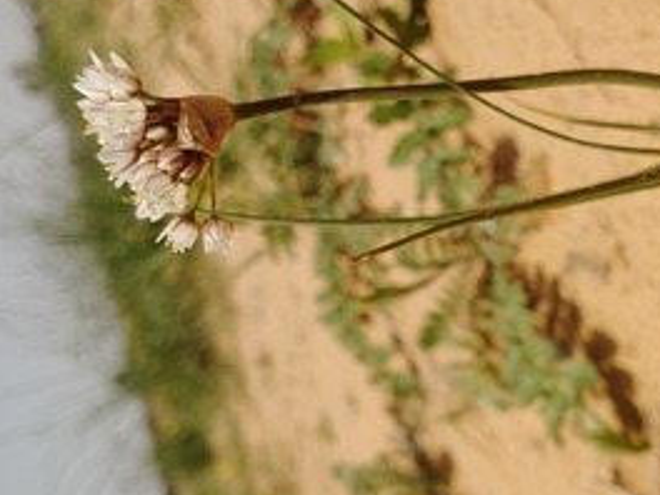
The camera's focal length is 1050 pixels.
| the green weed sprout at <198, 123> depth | 171 mm |
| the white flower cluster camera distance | 175 mm |
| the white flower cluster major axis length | 41 mm |
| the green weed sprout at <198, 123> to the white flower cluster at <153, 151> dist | 10 mm |
